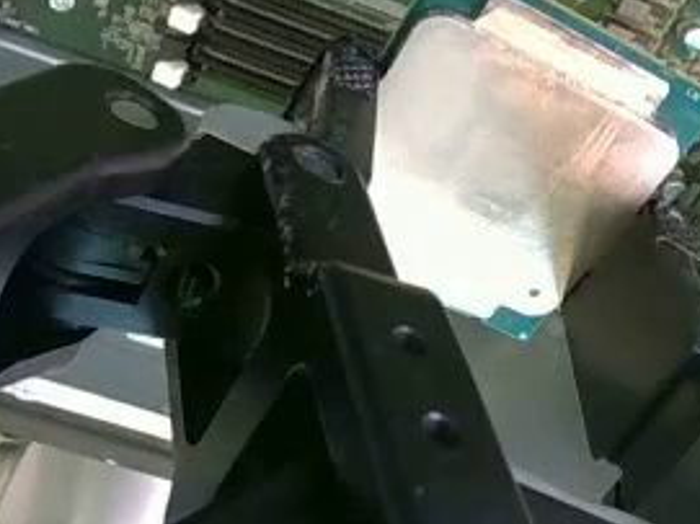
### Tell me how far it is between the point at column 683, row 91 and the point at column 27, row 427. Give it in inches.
about 6.4 inches

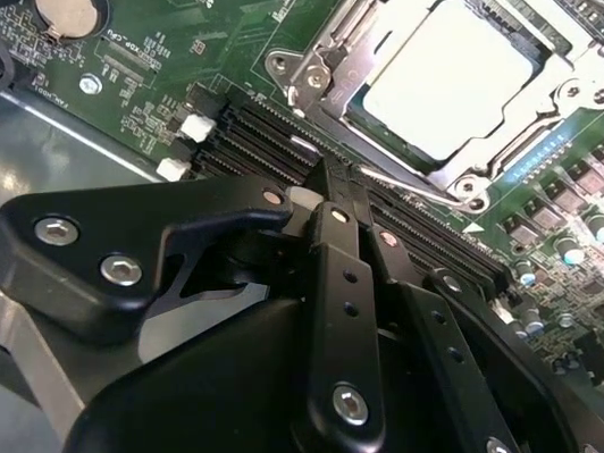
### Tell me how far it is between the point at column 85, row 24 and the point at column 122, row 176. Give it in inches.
about 2.1 inches

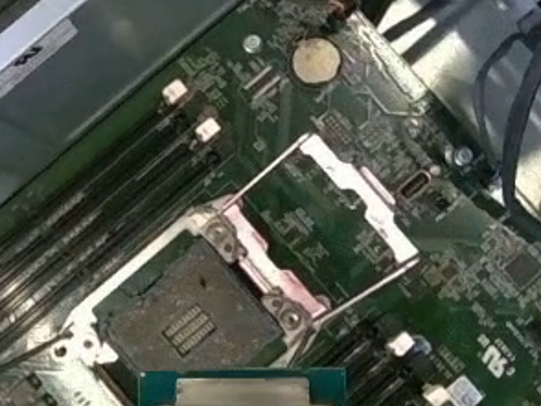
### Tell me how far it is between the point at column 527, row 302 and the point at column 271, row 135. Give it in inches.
about 5.0 inches

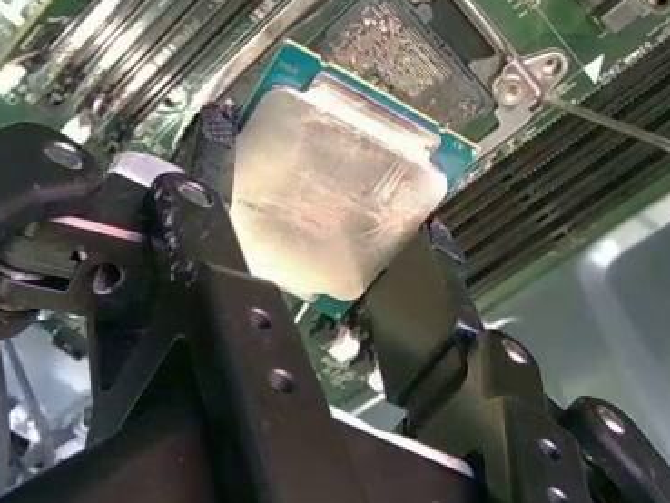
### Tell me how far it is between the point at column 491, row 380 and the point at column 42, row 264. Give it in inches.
about 2.7 inches

